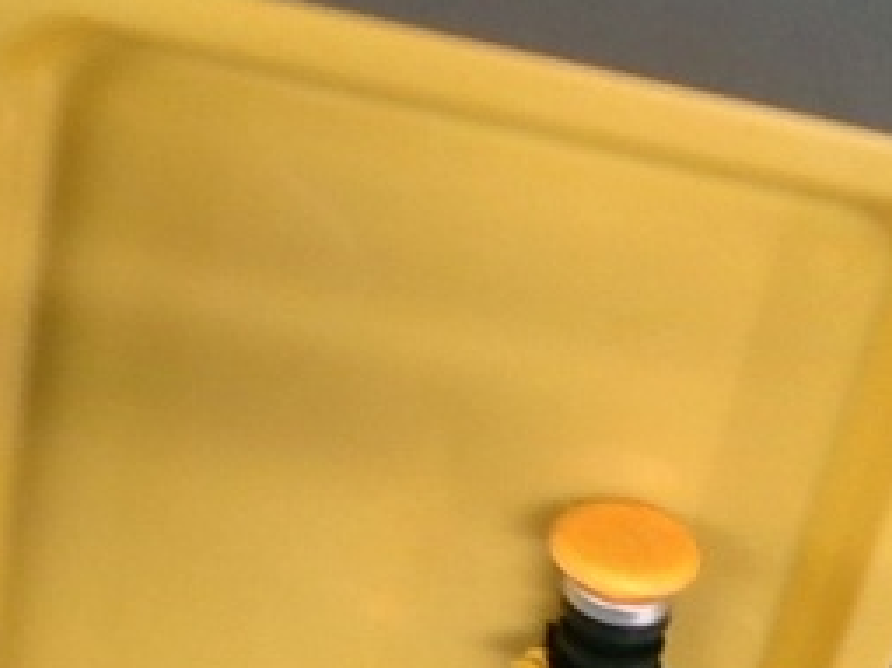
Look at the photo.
### What's the range from the camera to the yellow tray @ (288, 299)? Answer in centimetres. Leave out the unit.
36

### Would the yellow button @ (620, 547) make it through a 2.4cm-wide passage?
nope

### What's the depth of the yellow button @ (620, 547) in this frame? Answer in centimetres. Leave out the unit.
35

